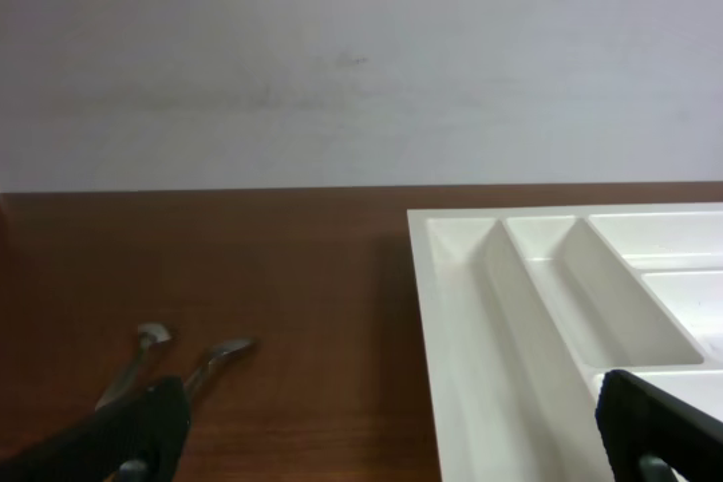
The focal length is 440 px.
Question: I need to line up with the tray at (592, 316). How far sideways?
Options: left: 6.8 inches | right: 6.8 inches
Answer: right: 6.8 inches

Question: In a straight line, how far is the slim metal utensil at (155, 334) from the fingertips?
Options: 12.9 inches | 7.3 inches
Answer: 12.9 inches

Question: How far away along the pointing direction is the tray at (592, 316) from the gripper fingertips?
Options: 42.9 inches | 9.5 inches | 91.2 inches | 20.2 inches
Answer: 9.5 inches

